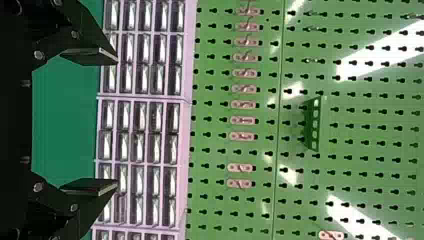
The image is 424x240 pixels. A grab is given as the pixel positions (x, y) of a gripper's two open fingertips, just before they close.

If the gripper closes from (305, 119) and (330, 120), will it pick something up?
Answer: Yes

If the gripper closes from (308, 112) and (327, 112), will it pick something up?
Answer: Yes

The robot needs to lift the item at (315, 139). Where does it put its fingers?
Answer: [[305, 115], [330, 110]]

